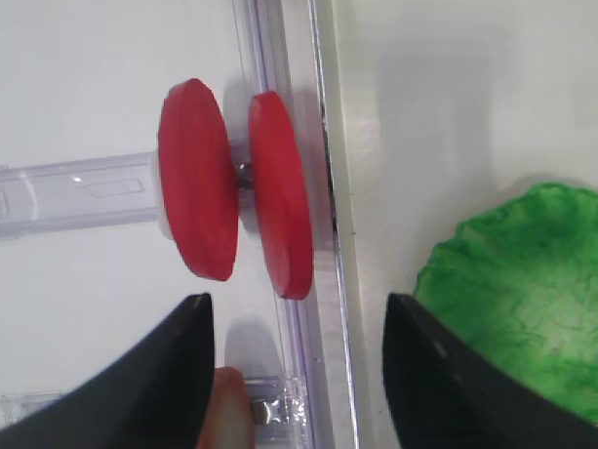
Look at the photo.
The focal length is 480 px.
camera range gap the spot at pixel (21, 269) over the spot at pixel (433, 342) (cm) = 16.5
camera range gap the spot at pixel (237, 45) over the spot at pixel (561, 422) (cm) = 15.6
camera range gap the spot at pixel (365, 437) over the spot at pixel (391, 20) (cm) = 4.4
